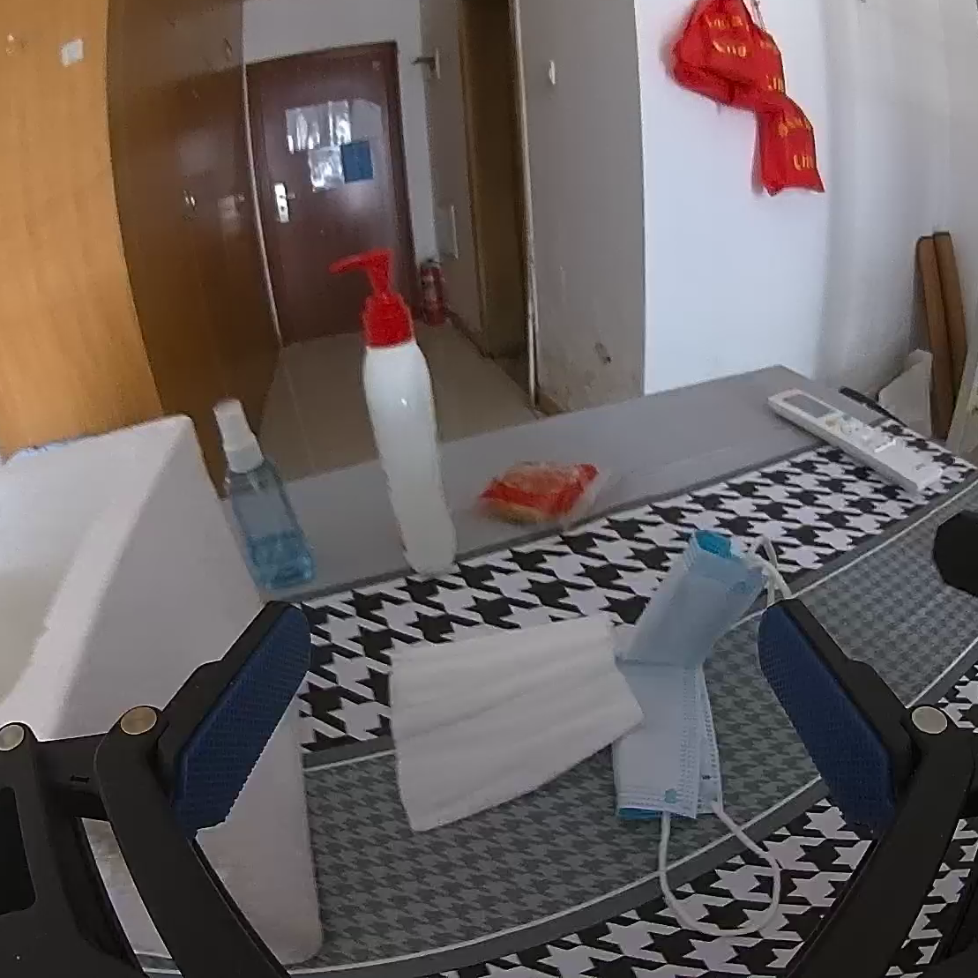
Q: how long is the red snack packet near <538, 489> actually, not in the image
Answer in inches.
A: 3.1 inches
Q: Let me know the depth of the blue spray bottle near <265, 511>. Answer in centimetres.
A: 31.4 centimetres
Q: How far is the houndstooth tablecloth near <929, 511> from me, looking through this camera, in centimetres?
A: 34.9 centimetres
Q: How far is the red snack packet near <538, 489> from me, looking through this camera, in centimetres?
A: 38.3 centimetres
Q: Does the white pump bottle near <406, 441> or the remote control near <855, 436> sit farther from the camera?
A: the remote control
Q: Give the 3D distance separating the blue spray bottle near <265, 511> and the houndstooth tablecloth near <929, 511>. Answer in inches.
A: 19.3 inches
